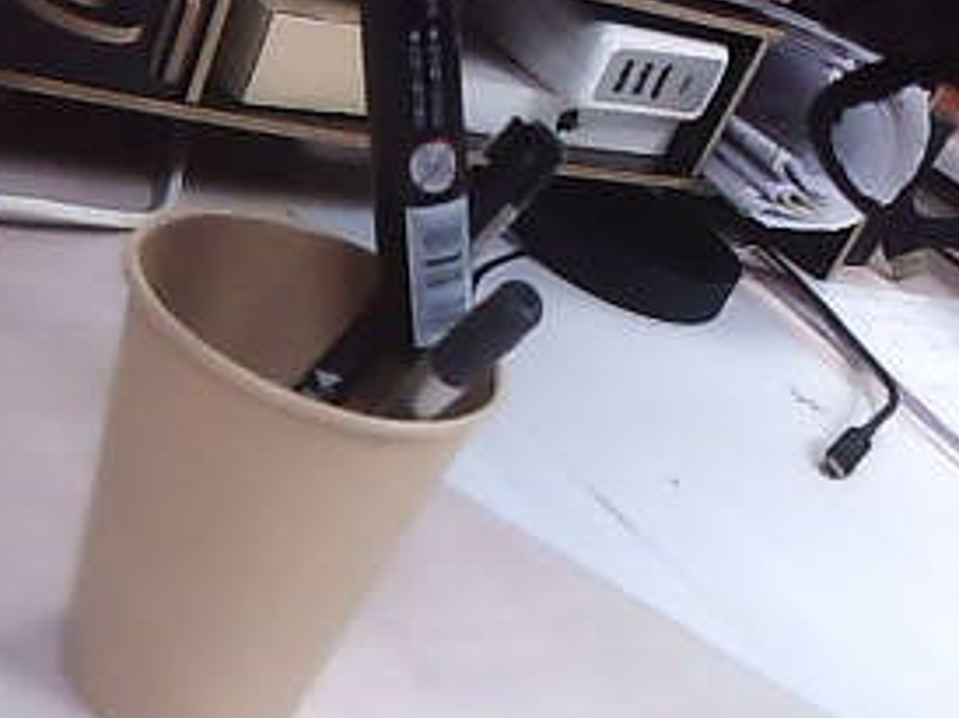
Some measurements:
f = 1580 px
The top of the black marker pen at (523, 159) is 134mm above the work surface.
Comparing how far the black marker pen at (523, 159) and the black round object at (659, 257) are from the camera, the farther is the black round object.
